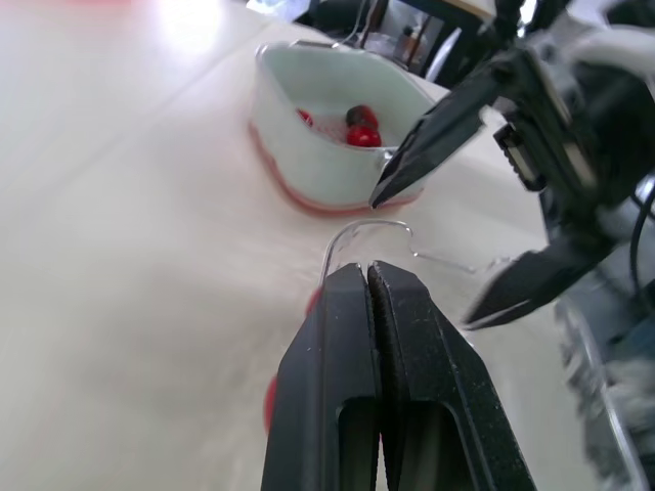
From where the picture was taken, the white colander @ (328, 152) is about 27.3 centimeters away.
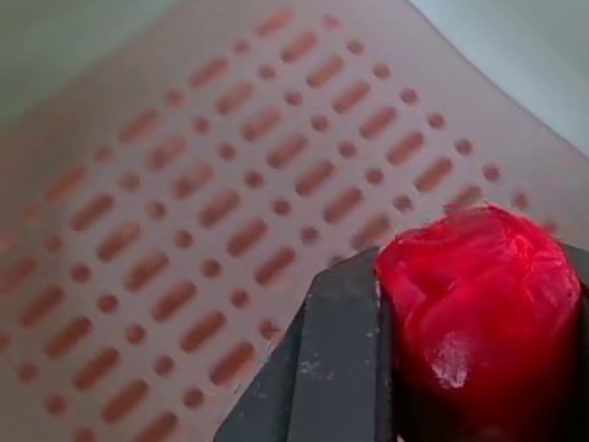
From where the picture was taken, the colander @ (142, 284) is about 15.1 centimeters away.
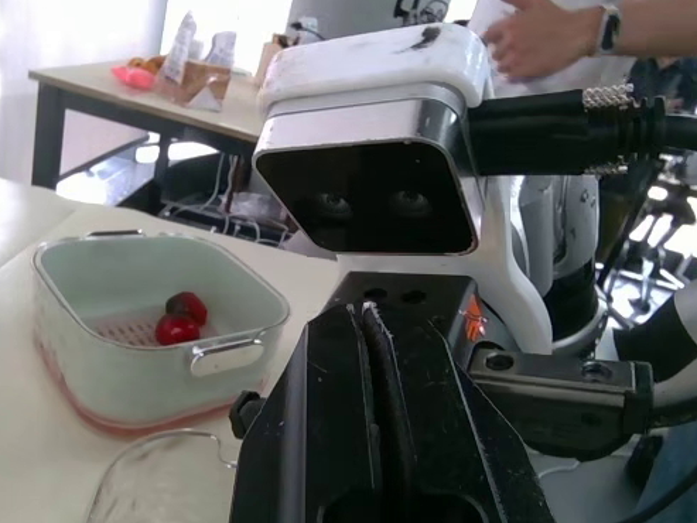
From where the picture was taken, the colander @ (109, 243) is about 41.5 centimeters away.
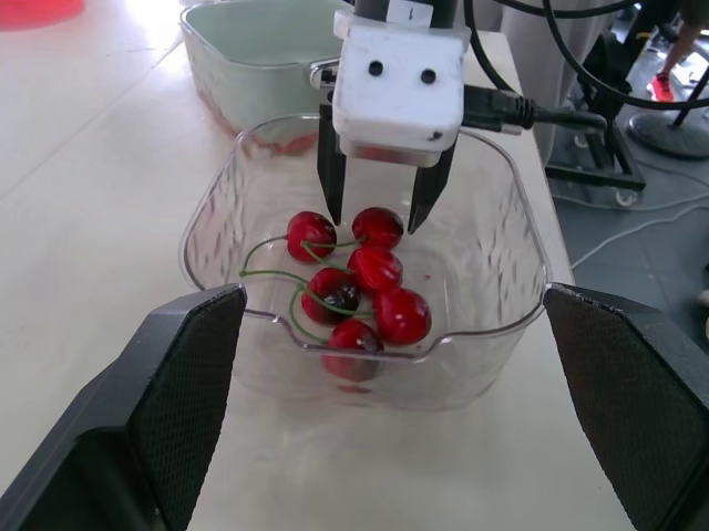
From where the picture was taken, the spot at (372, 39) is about 15.9 centimeters away.
